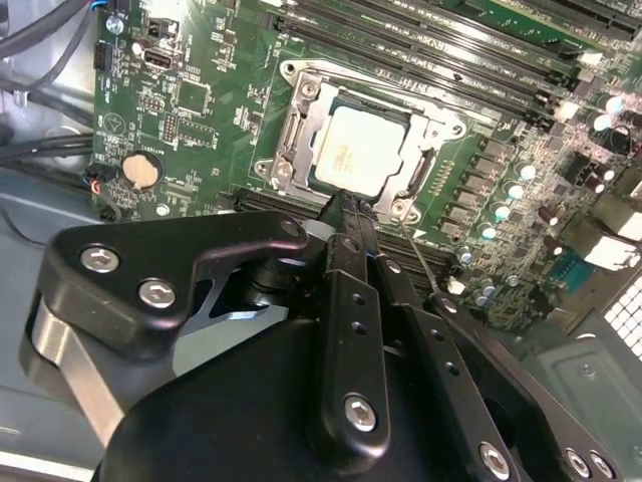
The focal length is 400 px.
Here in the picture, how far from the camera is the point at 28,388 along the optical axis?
147 millimetres

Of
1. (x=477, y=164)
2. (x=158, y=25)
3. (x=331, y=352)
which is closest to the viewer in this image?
(x=331, y=352)

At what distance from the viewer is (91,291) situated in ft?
0.21

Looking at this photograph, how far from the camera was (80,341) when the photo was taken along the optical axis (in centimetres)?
6.6

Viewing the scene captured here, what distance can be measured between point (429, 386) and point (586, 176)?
7.55 inches

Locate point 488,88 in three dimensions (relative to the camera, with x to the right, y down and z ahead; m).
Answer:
(0.086, -0.076, 0.201)

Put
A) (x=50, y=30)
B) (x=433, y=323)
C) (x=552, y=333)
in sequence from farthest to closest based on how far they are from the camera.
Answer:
1. (x=552, y=333)
2. (x=50, y=30)
3. (x=433, y=323)

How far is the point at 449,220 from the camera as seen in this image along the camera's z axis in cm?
23.9

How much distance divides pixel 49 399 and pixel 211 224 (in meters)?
0.11

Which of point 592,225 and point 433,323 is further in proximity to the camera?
point 592,225

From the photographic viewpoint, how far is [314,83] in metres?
0.20

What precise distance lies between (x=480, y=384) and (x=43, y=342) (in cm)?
9.6

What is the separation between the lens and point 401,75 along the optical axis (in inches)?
7.82

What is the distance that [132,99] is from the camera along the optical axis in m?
0.21

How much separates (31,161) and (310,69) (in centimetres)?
18.7

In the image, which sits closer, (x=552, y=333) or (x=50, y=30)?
(x=50, y=30)

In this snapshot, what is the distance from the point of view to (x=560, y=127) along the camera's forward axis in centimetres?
19.1

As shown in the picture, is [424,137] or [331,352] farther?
[424,137]

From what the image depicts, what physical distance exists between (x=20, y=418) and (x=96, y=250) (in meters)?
0.11

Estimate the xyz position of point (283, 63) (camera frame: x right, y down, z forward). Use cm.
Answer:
(-1.8, -8.8, 19.8)

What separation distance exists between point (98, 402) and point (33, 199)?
0.758 feet

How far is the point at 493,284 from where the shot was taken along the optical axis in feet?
0.84

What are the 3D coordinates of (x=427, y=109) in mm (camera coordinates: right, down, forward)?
(57, -67, 207)
